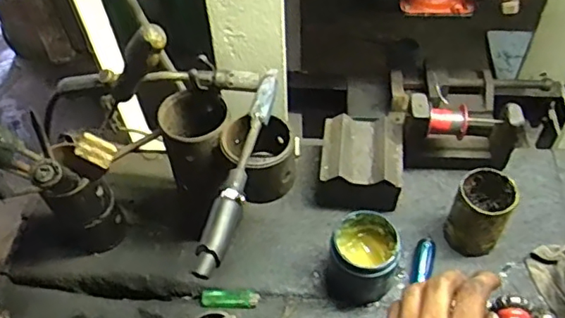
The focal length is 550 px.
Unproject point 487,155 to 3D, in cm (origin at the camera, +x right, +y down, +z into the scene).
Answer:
(32.4, -0.6, 86.4)

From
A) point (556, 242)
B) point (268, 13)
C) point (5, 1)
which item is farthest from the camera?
point (5, 1)

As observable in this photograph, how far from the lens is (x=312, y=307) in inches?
30.29

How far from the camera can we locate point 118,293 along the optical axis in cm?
82.9

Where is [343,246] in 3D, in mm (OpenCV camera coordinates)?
(86, 124, 773)

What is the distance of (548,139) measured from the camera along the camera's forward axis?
1.440 metres

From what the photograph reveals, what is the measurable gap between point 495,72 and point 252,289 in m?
1.239

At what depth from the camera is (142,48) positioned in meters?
0.536

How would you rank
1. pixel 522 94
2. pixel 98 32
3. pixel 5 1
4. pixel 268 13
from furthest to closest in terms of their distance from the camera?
pixel 5 1 > pixel 522 94 > pixel 268 13 > pixel 98 32

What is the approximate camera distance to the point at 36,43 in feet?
8.179

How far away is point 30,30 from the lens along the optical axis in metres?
2.452

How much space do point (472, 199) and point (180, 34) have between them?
198.2 centimetres

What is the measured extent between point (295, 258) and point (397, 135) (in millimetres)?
243

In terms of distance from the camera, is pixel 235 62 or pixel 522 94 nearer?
pixel 235 62

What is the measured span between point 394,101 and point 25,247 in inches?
29.91

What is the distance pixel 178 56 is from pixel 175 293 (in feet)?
6.745

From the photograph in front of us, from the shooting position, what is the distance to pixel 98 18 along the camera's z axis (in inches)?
28.03

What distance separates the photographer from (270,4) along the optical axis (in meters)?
0.899

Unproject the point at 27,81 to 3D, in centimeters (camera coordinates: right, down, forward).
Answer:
(-119.4, -36.4, 255.8)

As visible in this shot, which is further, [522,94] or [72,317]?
[522,94]

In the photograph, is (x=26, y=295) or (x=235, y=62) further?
(x=235, y=62)

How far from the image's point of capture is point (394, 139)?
0.829 m

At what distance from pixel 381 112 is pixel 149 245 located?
0.631 m
